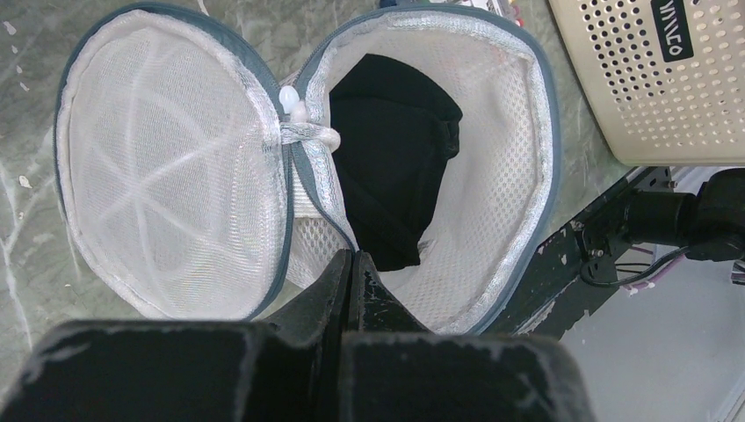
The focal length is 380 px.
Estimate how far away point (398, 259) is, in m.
0.276
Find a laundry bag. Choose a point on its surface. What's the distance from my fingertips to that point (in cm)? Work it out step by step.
Where the fingertips would meet: at (355, 258), depth: about 14.9 cm
Laundry bag: at (234, 175), depth: about 15.9 cm
Forward = object depth - fingertip depth = 15.9 - 14.9 = 1.0 cm
Right of the fingertips: about -5.2 cm
Down from the fingertips: about -3.3 cm
Straight-line distance = sqrt(forward^2 + right^2 + down^2) = sqrt(1.0^2 + (-5.2)^2 + (-3.3)^2) = 6.2 cm
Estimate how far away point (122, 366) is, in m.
0.032
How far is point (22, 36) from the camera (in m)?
0.206
